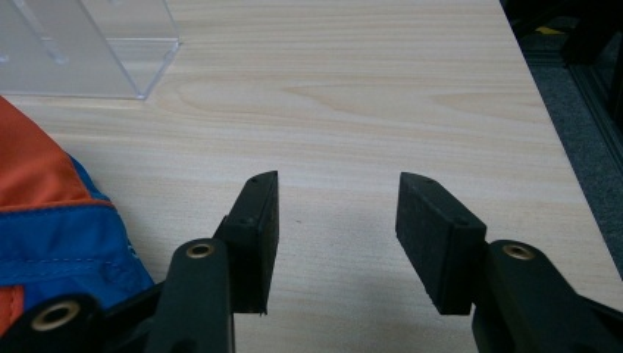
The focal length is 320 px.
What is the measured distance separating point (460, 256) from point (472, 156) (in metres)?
0.097

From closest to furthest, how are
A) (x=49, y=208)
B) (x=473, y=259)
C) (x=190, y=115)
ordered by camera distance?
1. (x=473, y=259)
2. (x=49, y=208)
3. (x=190, y=115)

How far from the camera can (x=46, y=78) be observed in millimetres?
192

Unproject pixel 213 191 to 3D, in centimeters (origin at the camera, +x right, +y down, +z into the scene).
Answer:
(-4.6, 0.7, 15.2)

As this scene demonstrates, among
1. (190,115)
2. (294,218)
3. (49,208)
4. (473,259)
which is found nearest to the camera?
(473,259)

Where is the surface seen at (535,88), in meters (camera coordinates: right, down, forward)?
(0.125, -0.049, 0.176)

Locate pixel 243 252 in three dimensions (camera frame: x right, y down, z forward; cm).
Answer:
(-1.5, 1.7, 7.1)

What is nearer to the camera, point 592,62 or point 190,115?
point 190,115

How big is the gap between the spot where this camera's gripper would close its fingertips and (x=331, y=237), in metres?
0.029

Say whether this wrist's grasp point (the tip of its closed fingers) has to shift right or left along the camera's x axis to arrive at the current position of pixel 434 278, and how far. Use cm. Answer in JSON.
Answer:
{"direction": "right", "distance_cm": 2.1}

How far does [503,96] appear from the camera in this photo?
17.4 cm

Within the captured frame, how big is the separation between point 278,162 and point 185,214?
0.050 metres

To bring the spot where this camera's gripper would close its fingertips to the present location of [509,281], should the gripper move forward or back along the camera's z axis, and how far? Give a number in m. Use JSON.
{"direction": "back", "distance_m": 0.055}

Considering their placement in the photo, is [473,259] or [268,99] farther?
[268,99]

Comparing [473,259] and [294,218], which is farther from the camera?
[294,218]

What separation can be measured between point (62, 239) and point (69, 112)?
136mm

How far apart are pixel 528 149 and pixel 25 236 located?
7.83 inches

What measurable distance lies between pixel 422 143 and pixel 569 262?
7.6cm

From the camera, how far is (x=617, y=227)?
28.81 inches

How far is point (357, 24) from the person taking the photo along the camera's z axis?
0.746 ft

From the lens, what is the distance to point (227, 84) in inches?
7.84

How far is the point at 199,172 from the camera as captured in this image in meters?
0.160

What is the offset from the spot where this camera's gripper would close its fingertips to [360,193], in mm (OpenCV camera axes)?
(14, 1, 33)

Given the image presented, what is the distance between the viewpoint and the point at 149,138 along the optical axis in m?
0.177

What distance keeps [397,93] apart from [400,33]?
6.2 cm

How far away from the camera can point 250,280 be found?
72 millimetres

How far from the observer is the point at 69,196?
0.105 metres
